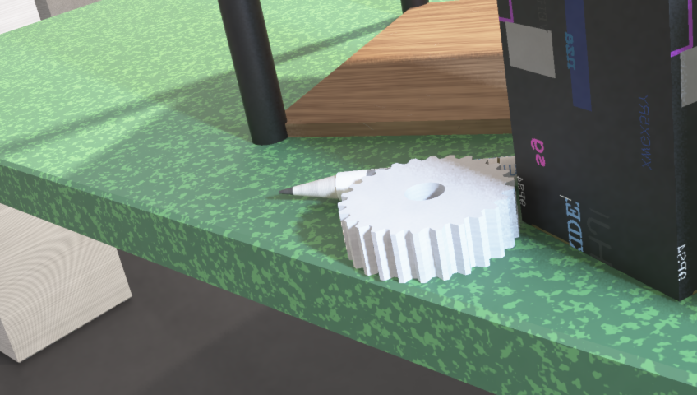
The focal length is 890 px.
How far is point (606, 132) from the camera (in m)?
0.237
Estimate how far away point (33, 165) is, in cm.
43.8
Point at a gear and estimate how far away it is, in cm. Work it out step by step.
Location: (433, 226)
Edge pixels: (343, 232), (516, 206)
Apparent span = sqrt((516 - 343)^2 + (232 - 206)^2) = 175 px
True span: about 5.5 cm
Distance = focal length * true span / apparent span = 890 * 5.5 / 175 = 28.0 cm
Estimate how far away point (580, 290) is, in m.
0.249
